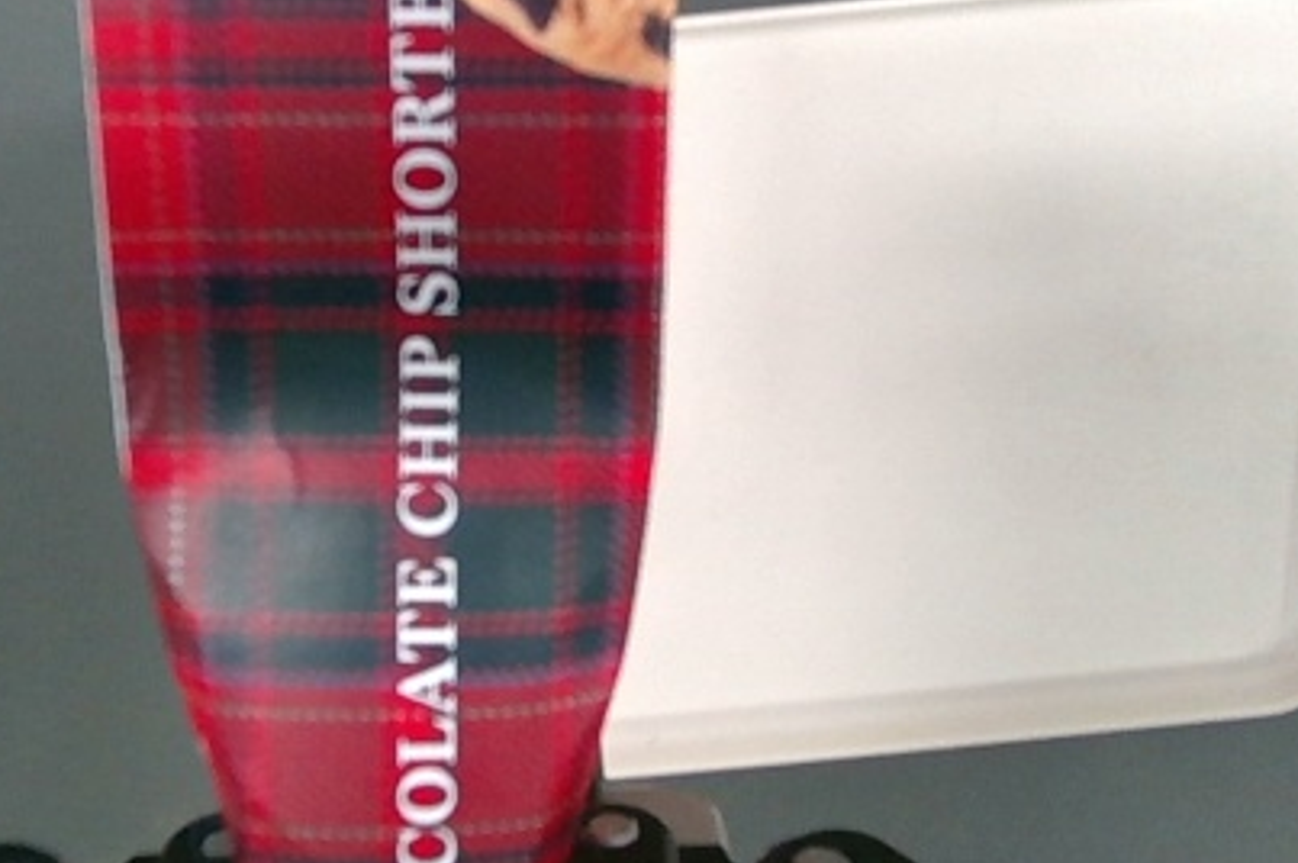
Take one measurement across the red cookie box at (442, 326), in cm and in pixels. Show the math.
Real size ~ 4.1 cm
Edge pixels: (114, 326), (658, 326)
Apparent size = 658 - 114 = 544 px
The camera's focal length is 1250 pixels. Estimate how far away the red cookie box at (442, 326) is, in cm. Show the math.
Depth = focal length * real size / apparent size = 1250 * 4.1 / 544 = 9.4 cm
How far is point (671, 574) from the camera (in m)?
0.446
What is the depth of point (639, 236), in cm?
9.2
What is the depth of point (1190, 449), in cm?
43.3
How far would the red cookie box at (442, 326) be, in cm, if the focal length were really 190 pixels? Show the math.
Depth = focal length * real size / apparent size = 190 * 4.1 / 544 = 1.4 cm
